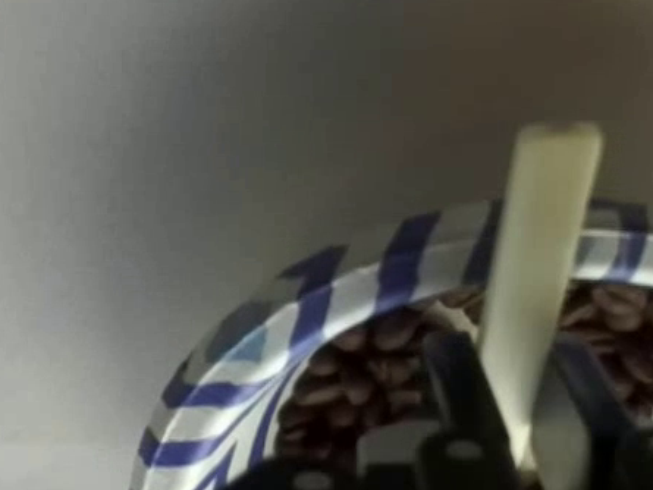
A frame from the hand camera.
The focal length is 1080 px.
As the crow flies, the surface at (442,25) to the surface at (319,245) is 4.8cm.
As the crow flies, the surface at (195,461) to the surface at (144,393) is 4.2cm.
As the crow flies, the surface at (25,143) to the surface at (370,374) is 7.6cm.
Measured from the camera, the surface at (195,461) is 18.6cm away.
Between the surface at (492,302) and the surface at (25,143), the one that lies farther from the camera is the surface at (25,143).
